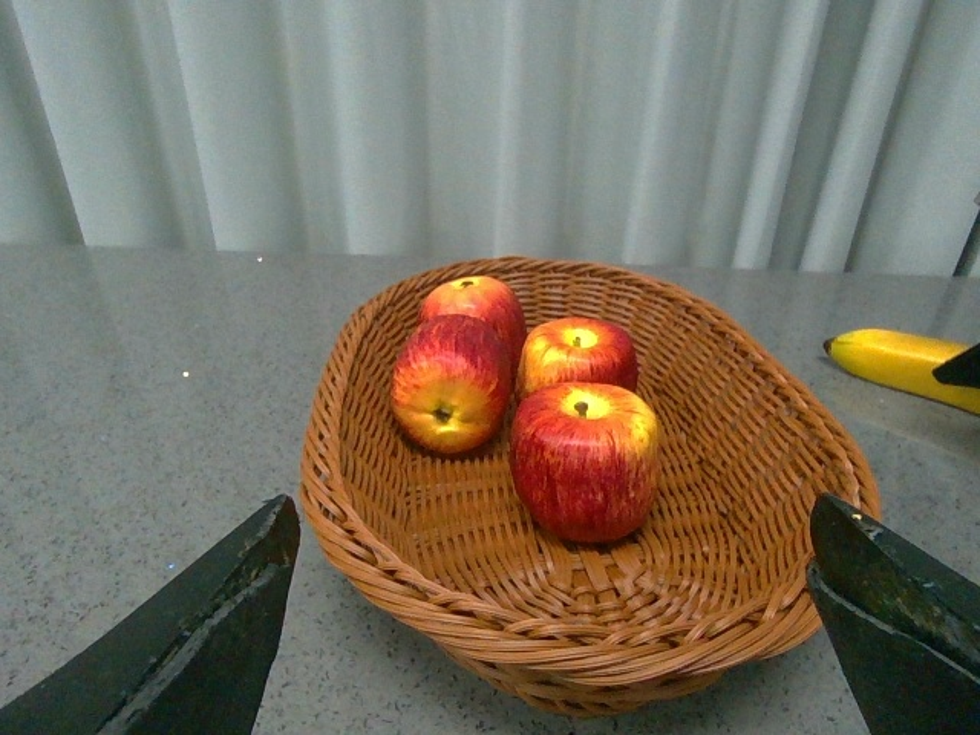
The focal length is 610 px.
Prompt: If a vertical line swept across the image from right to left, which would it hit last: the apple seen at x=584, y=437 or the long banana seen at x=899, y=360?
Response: the apple

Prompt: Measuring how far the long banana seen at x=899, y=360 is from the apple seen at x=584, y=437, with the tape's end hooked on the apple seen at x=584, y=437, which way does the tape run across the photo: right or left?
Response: right

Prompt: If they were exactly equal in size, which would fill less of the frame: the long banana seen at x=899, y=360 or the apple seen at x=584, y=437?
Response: the long banana

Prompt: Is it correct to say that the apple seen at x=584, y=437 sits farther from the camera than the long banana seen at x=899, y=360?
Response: no

